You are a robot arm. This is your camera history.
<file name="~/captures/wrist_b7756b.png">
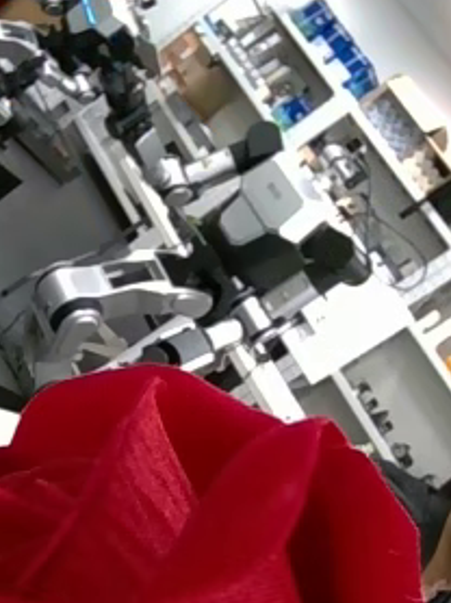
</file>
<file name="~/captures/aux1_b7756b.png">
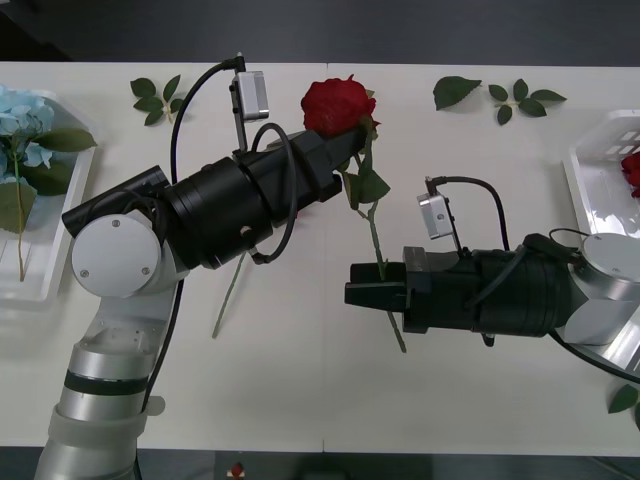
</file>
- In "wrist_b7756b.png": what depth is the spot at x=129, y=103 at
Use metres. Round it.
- 2.1 meters.
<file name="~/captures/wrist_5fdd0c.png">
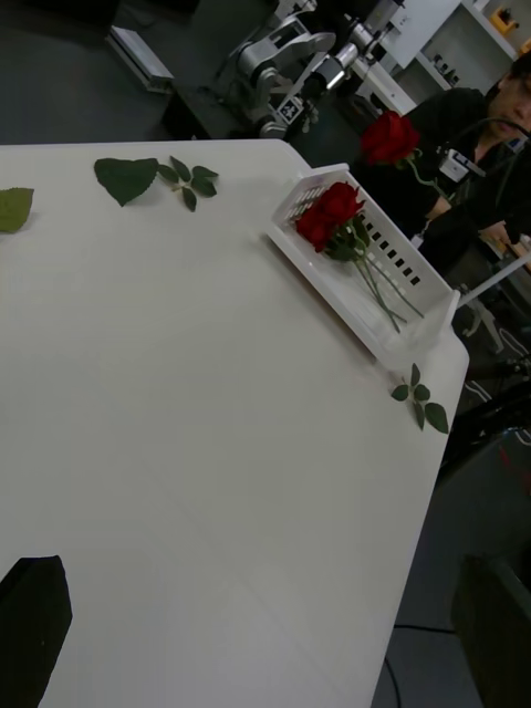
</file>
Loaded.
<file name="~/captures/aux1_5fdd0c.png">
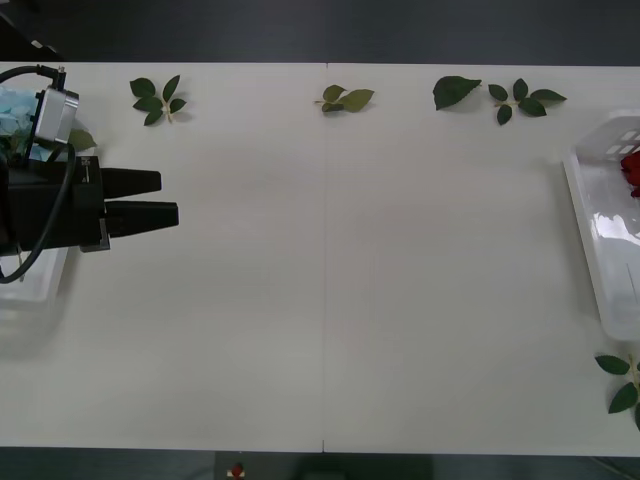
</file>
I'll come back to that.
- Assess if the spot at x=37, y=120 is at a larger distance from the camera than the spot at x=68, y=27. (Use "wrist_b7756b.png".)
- Yes.
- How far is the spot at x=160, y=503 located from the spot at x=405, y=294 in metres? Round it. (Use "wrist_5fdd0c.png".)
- 0.7 meters.
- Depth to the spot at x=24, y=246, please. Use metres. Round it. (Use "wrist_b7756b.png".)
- 4.1 meters.
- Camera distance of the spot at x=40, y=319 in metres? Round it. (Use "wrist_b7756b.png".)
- 2.2 meters.
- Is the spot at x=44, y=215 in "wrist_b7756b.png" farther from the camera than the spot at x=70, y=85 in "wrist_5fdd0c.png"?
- Yes.
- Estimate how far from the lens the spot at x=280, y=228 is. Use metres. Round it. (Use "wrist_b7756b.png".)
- 2.3 meters.
